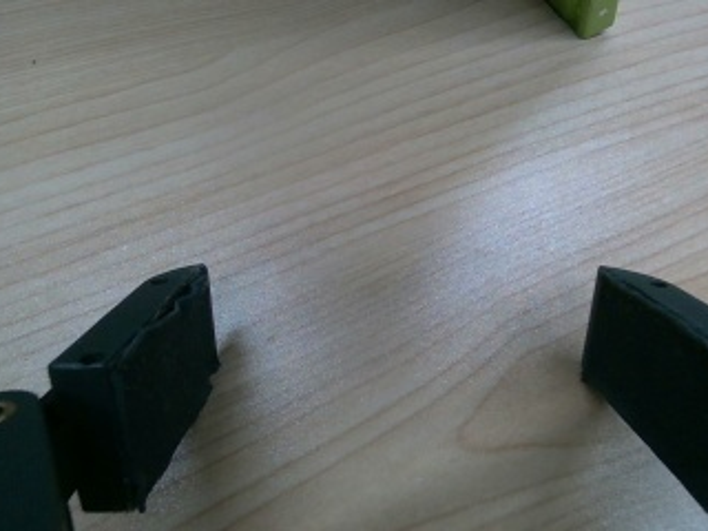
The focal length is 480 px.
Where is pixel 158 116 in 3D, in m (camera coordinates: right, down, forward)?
(-0.056, -0.043, 0.137)

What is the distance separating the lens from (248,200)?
122 mm

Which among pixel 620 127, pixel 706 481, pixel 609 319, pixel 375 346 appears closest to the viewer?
pixel 706 481

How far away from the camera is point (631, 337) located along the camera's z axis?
0.250ft

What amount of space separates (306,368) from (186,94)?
0.091m

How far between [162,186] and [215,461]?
70 millimetres

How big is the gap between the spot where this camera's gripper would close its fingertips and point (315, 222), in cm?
2.7

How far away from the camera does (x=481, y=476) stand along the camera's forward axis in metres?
0.091

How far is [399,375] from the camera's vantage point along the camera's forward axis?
100mm

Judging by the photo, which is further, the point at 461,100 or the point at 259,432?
the point at 461,100

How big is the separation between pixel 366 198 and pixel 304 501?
0.071 metres

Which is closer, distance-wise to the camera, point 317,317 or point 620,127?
point 317,317

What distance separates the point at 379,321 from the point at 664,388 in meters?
0.054

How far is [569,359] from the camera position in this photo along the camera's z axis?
0.334ft

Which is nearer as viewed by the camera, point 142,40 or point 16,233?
point 16,233

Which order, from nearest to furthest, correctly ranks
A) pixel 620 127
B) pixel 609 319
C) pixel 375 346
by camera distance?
pixel 609 319, pixel 375 346, pixel 620 127

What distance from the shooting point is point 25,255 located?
4.51 inches

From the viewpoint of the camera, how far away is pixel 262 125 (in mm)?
135

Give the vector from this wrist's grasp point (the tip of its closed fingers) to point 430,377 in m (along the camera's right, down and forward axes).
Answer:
(0.007, 0.016, -0.013)

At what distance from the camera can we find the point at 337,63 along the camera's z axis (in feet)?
0.483

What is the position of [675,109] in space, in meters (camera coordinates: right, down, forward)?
(0.093, -0.045, 0.137)

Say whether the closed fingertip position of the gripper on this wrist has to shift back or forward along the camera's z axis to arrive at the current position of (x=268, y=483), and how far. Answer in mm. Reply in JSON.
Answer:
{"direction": "back", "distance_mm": 23}

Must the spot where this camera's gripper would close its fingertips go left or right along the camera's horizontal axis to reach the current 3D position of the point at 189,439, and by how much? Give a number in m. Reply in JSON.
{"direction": "left", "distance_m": 0.042}

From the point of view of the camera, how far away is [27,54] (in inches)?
5.89

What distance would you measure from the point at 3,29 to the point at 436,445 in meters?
0.183

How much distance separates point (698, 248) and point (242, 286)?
0.109m

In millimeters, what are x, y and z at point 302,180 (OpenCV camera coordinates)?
(-14, -22, 125)
